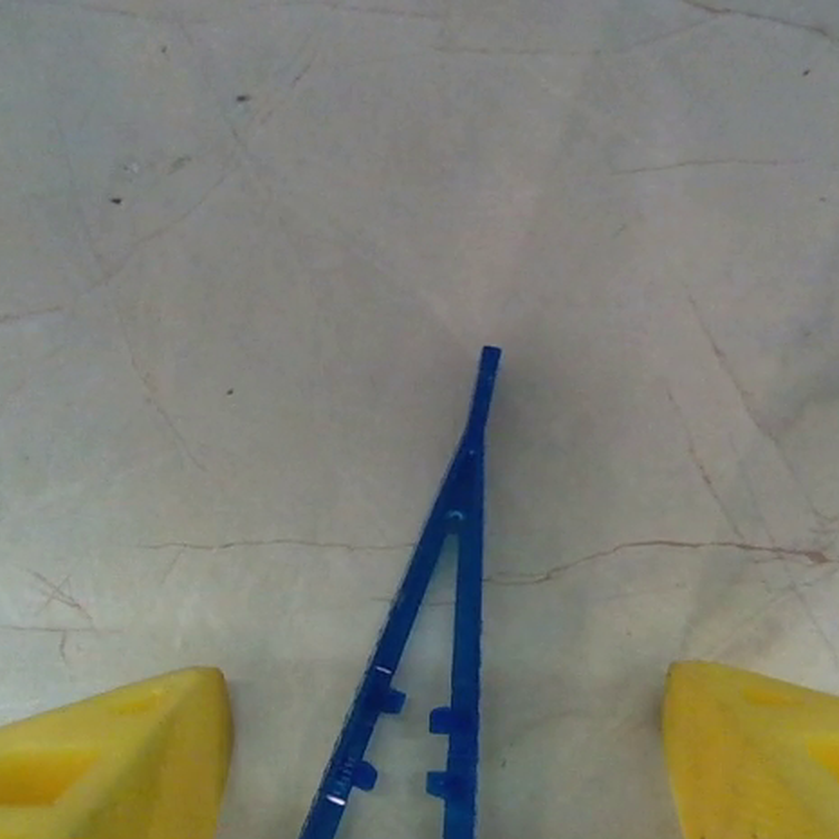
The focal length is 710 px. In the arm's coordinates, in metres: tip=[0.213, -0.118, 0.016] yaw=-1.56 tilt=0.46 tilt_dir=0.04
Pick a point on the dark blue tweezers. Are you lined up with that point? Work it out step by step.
Dark blue tweezers: pixel (457, 509)
Going straight down, the gripper lands at: (443, 703)
Error right in the picture ~ 0.002 m
Error up in the picture ~ 0.026 m
Picture right, in the arm's axes = (cos(yaw), sin(yaw)) = (cos(-1.56), sin(-1.56)) = (0.011, -1.000)
Picture up, in the arm's axes = (-sin(yaw), cos(yaw)) = (1.000, 0.011)
Move = error right * picture right + error up * picture up = 0.002 * (0.011, -1.000) + 0.026 * (1.000, 0.011) = (0.026, -0.002) m
New position = tip + move = (0.213, -0.118) + (0.026, -0.002) = (0.239, -0.120) m
Length of the move = sqrt(0.026**2 + (-0.002)**2) = 0.026 m
Lined up (within 0.02 m)? 0.026 >= 0.02, so no
